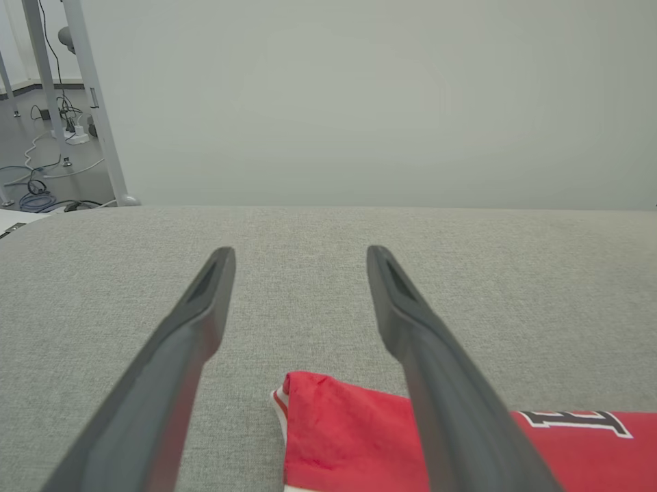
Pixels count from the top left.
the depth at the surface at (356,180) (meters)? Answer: ~0.677 m
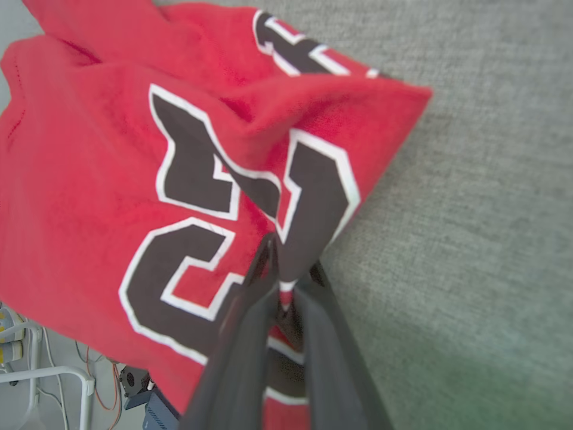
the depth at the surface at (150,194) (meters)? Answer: ~0.113 m
